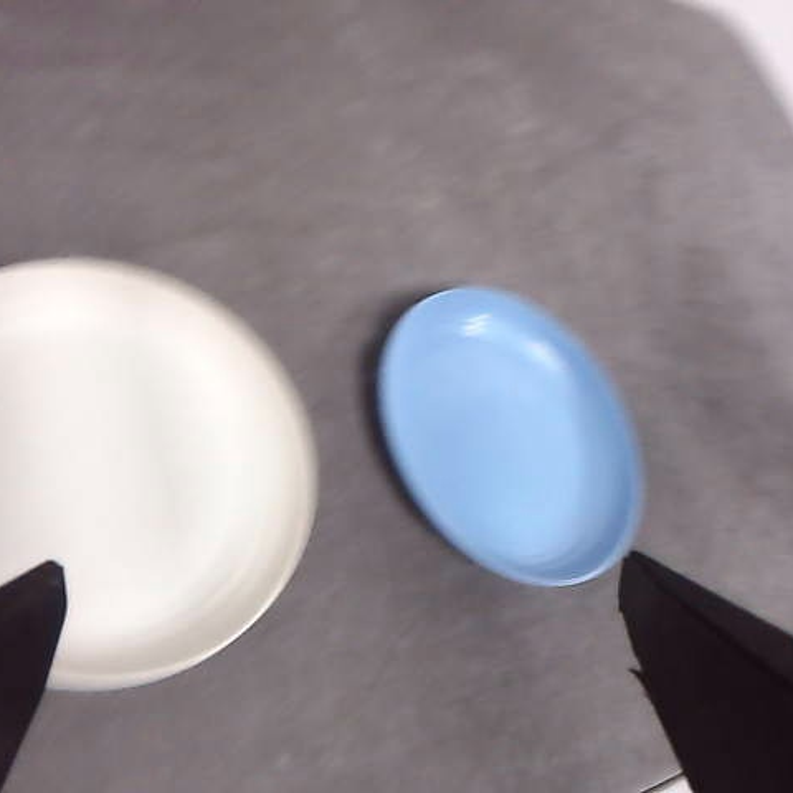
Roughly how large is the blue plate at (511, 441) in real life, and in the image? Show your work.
Physical size ~ 19.8 cm
Edge pixels: (438, 293), (581, 580)
Apparent size = sqrt((581 - 438)**2 + (580 - 293)**2) = 321 px
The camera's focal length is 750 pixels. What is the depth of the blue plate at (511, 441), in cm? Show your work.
Distance = focal length * physical size / apparent size = 750 * 19.8 / 321 = 46.3 cm
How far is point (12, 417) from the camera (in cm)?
35.4
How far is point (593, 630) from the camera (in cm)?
47.2
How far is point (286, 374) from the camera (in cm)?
43.6
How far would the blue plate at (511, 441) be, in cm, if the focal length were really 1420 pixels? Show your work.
Distance = focal length * physical size / apparent size = 1420 * 19.8 / 321 = 87.6 cm
